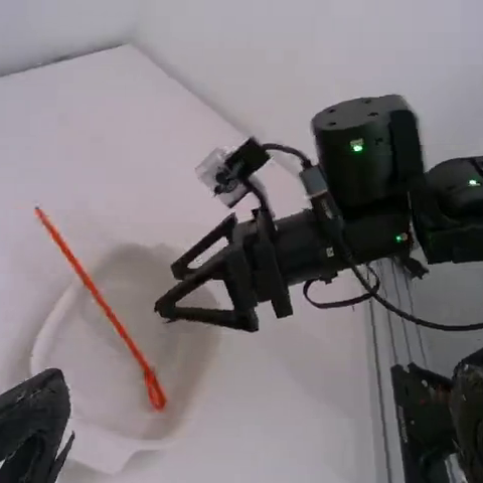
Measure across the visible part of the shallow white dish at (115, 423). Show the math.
Real size ≈ 16.0 cm
Edge pixels: (76, 280), (172, 441)
Size in pixels = sqrt((172 - 76)^2 + (441 - 280)^2) = 187 px
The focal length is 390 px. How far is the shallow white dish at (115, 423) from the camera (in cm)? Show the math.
Depth = focal length * real size / size in pixels = 390 * 16.0 / 187 = 33.4 cm
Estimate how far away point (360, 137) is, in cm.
26.1
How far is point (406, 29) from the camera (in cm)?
74.7
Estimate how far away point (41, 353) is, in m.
0.289
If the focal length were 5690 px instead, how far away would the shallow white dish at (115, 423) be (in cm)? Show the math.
Depth = focal length * real size / size in pixels = 5690 * 16.0 / 187 = 486.8 cm
